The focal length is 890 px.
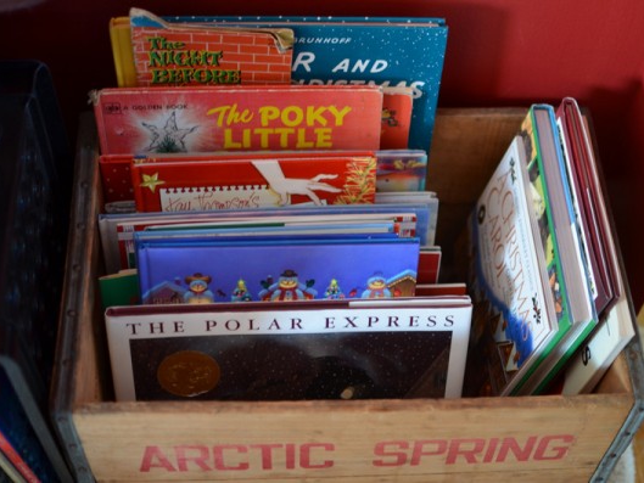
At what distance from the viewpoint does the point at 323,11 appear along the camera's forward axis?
3.56 feet

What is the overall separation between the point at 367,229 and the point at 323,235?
5 centimetres

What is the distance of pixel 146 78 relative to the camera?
1.05m

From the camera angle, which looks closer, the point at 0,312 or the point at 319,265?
the point at 0,312

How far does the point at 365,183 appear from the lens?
1.07 meters

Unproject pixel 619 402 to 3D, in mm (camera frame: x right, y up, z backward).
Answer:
(306, -165, -911)

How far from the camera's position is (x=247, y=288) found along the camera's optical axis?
103 cm

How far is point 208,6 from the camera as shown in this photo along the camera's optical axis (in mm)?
1071

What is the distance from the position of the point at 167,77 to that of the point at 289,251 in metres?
0.25

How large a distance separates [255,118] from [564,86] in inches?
16.8

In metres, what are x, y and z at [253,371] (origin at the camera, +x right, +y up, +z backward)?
(-0.08, -0.15, -1.04)

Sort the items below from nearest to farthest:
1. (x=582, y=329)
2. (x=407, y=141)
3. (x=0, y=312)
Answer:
(x=0, y=312), (x=582, y=329), (x=407, y=141)

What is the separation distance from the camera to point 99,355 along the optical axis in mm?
1022

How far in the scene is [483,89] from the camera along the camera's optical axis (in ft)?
3.91

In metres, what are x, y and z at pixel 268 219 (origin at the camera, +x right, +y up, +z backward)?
(-0.06, 0.03, -1.03)

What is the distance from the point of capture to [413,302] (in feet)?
3.24

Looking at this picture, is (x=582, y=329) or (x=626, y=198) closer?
(x=582, y=329)

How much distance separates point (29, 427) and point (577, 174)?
0.67m

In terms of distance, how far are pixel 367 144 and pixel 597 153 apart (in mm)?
282

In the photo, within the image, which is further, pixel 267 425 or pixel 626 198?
pixel 626 198

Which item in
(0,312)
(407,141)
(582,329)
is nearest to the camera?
(0,312)

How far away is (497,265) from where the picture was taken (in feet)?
3.74

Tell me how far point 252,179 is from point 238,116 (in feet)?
0.25
